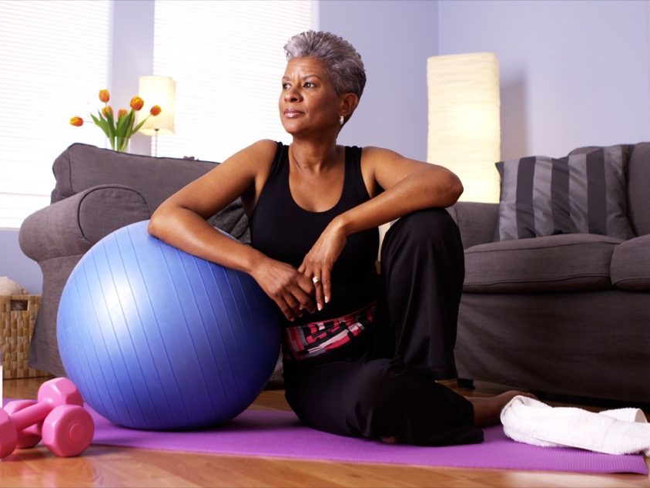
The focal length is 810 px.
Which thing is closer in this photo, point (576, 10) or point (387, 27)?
point (576, 10)

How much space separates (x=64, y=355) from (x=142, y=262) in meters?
0.31

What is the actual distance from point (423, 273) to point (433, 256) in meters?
0.04

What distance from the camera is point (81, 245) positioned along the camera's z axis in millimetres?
2658

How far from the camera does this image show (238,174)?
1947 millimetres

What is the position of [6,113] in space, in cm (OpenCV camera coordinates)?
(-179, -73, 454)

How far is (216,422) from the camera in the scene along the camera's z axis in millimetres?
1890

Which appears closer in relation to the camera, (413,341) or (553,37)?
(413,341)

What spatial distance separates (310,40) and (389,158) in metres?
0.34

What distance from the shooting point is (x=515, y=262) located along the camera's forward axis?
2.76 metres

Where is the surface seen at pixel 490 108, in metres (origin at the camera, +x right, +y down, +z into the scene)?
(1.02, -0.83, 5.00)

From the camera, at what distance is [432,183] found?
183cm

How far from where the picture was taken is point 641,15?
455cm

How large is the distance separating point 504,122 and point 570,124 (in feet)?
1.93

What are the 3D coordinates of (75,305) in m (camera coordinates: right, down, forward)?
(-0.55, 0.14, 1.79)

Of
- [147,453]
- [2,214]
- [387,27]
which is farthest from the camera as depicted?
[387,27]

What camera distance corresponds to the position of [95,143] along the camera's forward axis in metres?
4.72

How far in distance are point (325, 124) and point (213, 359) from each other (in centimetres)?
61

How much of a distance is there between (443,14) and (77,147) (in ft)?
12.3

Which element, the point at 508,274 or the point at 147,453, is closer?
the point at 147,453

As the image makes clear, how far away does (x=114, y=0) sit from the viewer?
16.2ft

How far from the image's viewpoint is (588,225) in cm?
315

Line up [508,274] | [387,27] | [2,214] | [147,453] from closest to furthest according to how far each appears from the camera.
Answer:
[147,453], [508,274], [2,214], [387,27]
